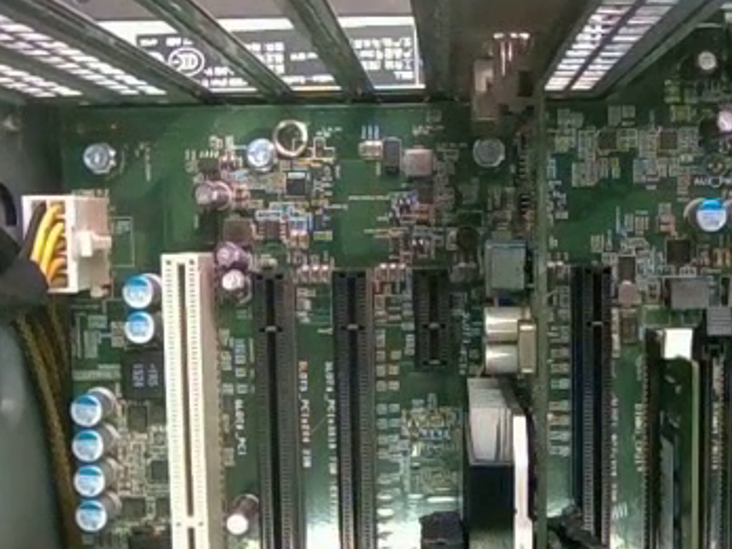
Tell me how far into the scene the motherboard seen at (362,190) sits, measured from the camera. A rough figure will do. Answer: Approx. 9 inches
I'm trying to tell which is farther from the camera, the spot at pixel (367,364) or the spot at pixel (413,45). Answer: The spot at pixel (367,364)
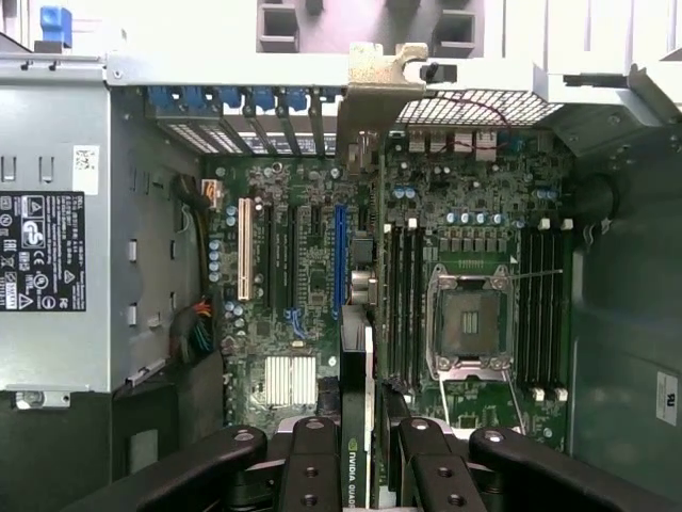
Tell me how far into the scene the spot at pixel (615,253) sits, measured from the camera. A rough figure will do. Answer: Approx. 12 inches
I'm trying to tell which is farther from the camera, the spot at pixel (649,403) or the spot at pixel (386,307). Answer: The spot at pixel (386,307)
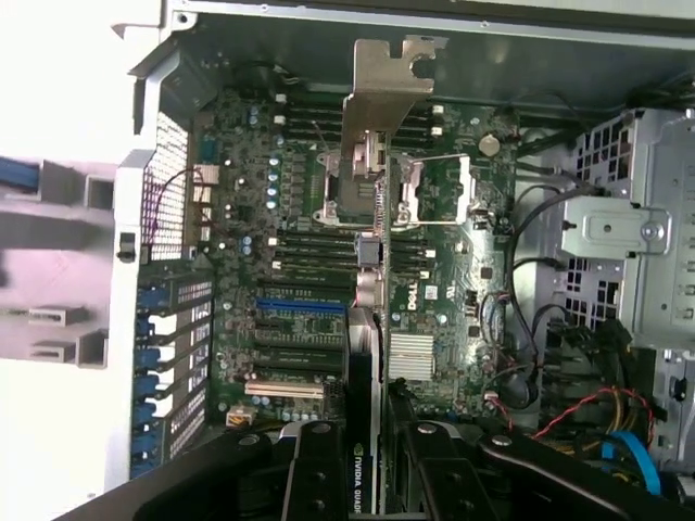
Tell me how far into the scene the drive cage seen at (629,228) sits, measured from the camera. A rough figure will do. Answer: Approx. 13 inches
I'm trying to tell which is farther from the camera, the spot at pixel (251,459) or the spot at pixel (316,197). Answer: The spot at pixel (316,197)
